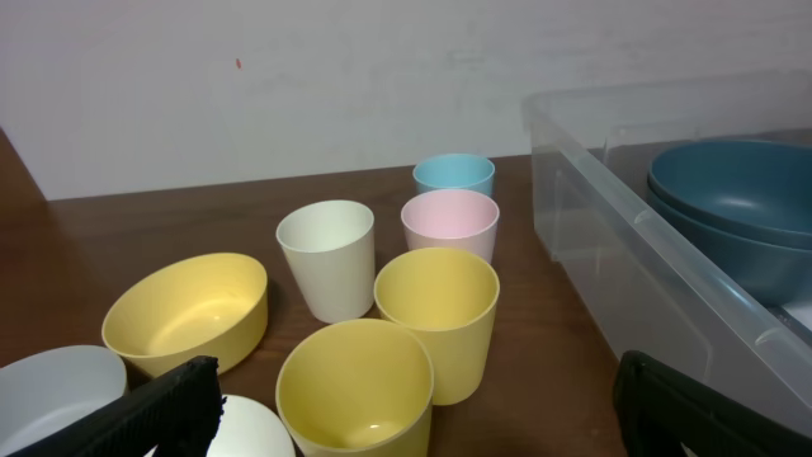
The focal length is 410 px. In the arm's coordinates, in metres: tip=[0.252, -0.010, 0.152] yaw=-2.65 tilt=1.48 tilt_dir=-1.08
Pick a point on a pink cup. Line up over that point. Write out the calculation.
Pink cup: pixel (449, 216)
Where the gripper would land: below the image
Offset right in the image ≈ 0.030 m
Offset up in the image ≈ 0.247 m
Image right, in the arm's axes = (cos(yaw), sin(yaw)) = (cos(-2.65), sin(-2.65)) = (-0.882, -0.472)
Image up, in the arm's axes = (-sin(yaw), cos(yaw)) = (0.472, -0.882)
Move = offset right × image right + offset up × image up = 0.030 × (-0.882, -0.472) + 0.247 × (0.472, -0.882) = (0.090, -0.232) m
New position = tip + move = (0.252, -0.010) + (0.090, -0.232) = (0.342, -0.242) m
Distance to move = √(0.090² + (-0.232)²) = 0.249 m
Already lined up (within 0.02 m)? 0.249 ≥ 0.02, so no
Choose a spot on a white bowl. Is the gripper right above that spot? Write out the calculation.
White bowl: pixel (66, 381)
Where the gripper would land: below the image
Offset right in the image ≈ -0.251 m
Offset up in the image ≈ 0.128 m
Image right, in the arm's axes = (cos(yaw), sin(yaw)) = (cos(-2.65), sin(-2.65)) = (-0.882, -0.472)
Image up, in the arm's axes = (-sin(yaw), cos(yaw)) = (0.472, -0.882)
Move = offset right × image right + offset up × image up = -0.251 × (-0.882, -0.472) + 0.128 × (0.472, -0.882) = (0.282, 0.006) m
New position = tip + move = (0.252, -0.010) + (0.282, 0.006) = (0.534, -0.004) m
Distance to move = √(0.282² + 0.006²) = 0.282 m
Lined up (within 0.02 m)? 0.282 ≥ 0.02, so no
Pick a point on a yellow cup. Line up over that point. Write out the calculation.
Yellow cup: pixel (438, 283)
Where the gripper would land: below the image
Offset right in the image ≈ 0.015 m
Offset up in the image ≈ 0.167 m
Image right, in the arm's axes = (cos(yaw), sin(yaw)) = (cos(-2.65), sin(-2.65)) = (-0.882, -0.472)
Image up, in the arm's axes = (-sin(yaw), cos(yaw)) = (0.472, -0.882)
Move = offset right × image right + offset up × image up = 0.015 × (-0.882, -0.472) + 0.167 × (0.472, -0.882) = (0.066, -0.154) m
New position = tip + move = (0.252, -0.010) + (0.066, -0.154) = (0.318, -0.164) m
Distance to move = √(0.066² + (-0.154)²) = 0.168 m
Already lined up (within 0.02 m)? 0.168 ≥ 0.02, so no
